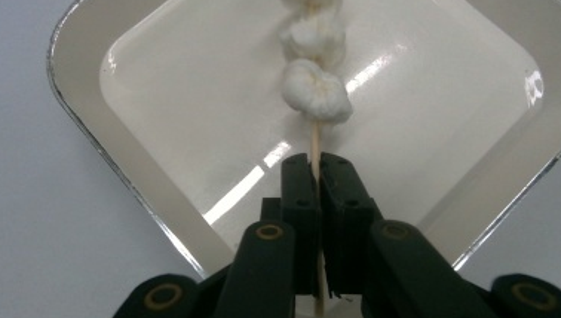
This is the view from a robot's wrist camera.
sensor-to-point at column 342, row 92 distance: 9.0 cm
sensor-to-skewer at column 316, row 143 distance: 9.5 cm
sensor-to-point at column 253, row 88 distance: 12.2 cm
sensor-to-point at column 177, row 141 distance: 11.8 cm
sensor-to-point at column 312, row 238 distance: 7.6 cm
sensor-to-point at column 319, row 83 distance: 8.9 cm
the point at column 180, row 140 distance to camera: 11.8 cm
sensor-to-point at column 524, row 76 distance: 12.3 cm
